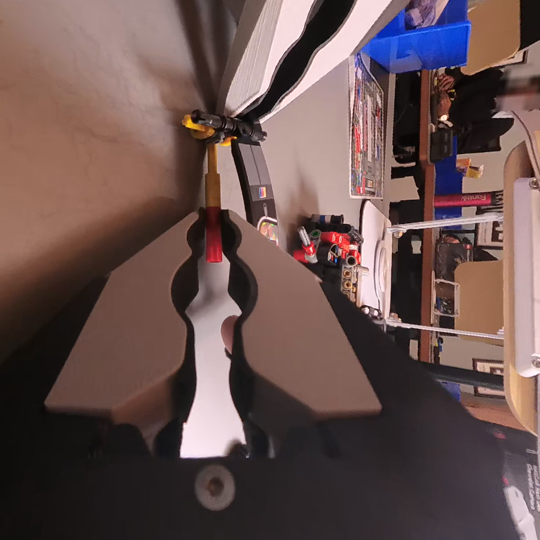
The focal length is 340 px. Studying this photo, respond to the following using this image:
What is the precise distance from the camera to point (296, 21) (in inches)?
5.21

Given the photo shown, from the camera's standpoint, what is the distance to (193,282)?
0.103 m

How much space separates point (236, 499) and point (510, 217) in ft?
1.573

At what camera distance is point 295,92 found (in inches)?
6.30

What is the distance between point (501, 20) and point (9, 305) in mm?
2318

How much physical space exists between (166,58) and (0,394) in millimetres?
129

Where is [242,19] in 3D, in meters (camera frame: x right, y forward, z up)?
(-0.012, 0.130, 0.100)

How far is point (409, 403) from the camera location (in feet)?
0.236

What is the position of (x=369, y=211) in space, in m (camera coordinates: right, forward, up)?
(0.119, 0.456, 0.077)

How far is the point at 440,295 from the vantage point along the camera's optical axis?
1791 millimetres

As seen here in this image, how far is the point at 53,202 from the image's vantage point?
90 mm

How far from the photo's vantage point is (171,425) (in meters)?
0.143

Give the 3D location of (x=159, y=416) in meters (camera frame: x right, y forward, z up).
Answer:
(-0.023, 0.070, -0.030)

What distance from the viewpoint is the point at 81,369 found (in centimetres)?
6.7

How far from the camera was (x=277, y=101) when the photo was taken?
0.519ft
